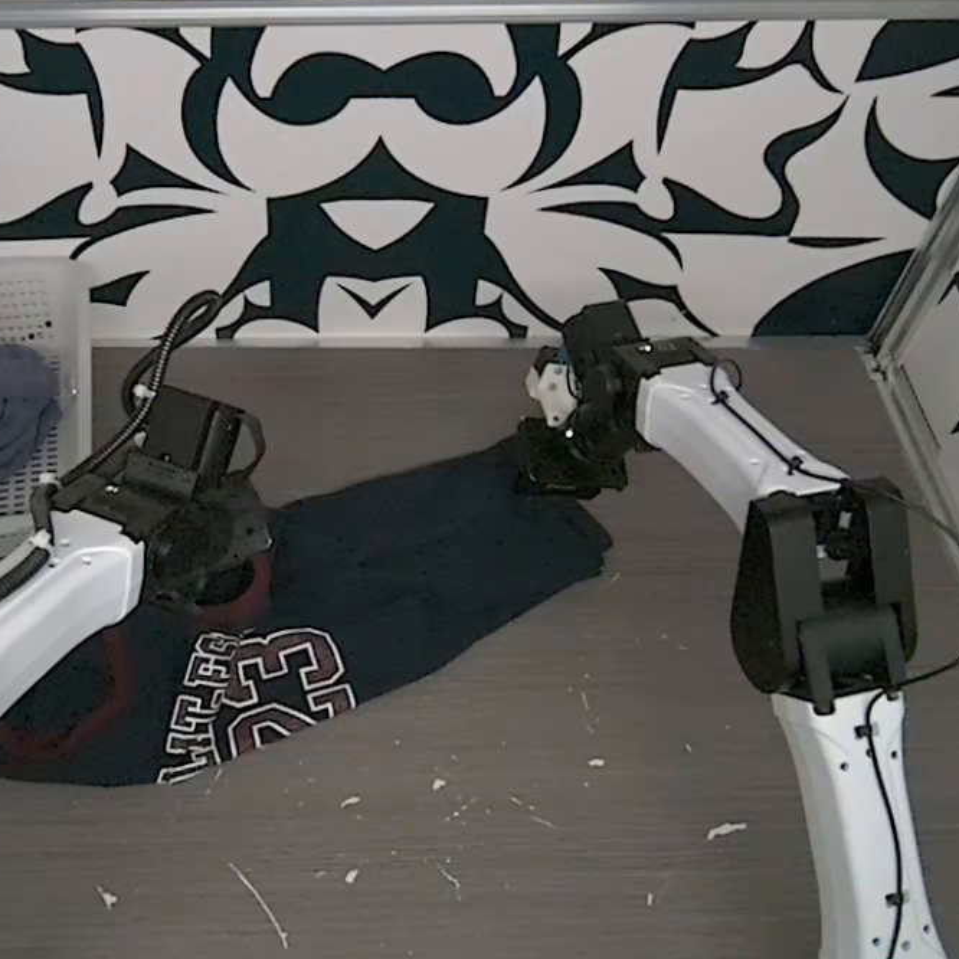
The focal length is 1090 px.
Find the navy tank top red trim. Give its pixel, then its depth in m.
(223, 667), 0.922 m
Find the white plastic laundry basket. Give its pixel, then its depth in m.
(42, 308), 1.202 m
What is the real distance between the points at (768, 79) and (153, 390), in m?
0.691
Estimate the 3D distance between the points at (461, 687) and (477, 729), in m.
0.043
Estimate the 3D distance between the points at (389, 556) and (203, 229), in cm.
40.4
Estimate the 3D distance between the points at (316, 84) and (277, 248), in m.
0.198
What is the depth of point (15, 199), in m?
1.142
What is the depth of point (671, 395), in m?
0.798
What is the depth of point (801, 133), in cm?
107.7
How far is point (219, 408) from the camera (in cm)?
74.0
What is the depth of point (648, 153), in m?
1.101
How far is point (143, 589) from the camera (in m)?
0.666
